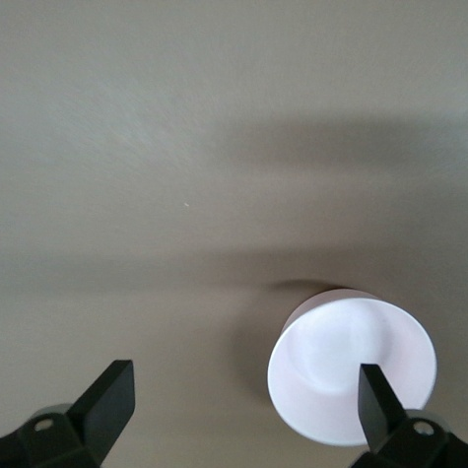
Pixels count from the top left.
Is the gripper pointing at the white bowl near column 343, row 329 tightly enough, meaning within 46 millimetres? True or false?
false
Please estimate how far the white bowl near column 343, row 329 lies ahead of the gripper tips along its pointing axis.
145 millimetres
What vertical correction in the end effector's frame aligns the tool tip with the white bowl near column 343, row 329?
down 23 millimetres
